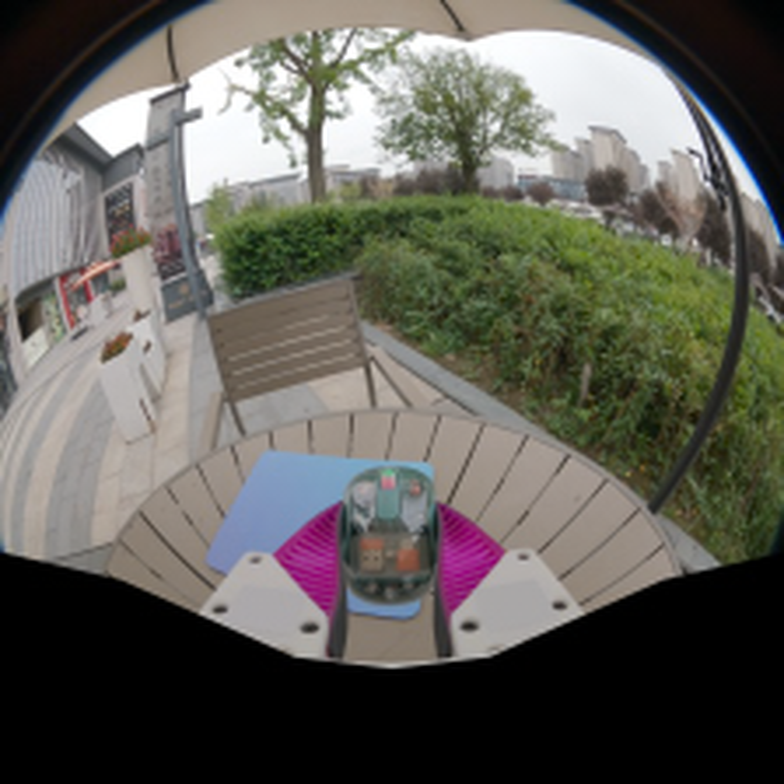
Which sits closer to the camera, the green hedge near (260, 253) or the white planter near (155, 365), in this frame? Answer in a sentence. Pretty sure it's the white planter.
